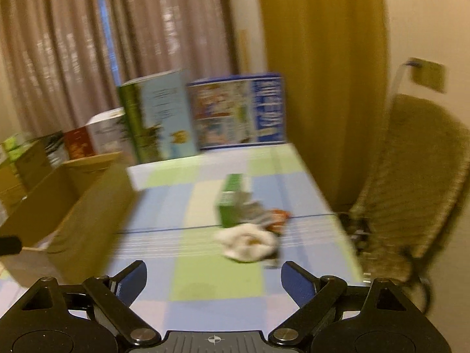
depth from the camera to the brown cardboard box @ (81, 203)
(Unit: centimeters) It's roughly 39.4 centimeters from the lens.
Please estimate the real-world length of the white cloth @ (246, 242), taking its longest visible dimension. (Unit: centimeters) Around 9.2 centimeters long.
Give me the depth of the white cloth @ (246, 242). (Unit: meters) The white cloth @ (246, 242) sits about 0.393 meters away.
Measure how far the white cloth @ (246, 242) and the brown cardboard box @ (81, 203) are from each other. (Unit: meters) It's about 0.299 meters.
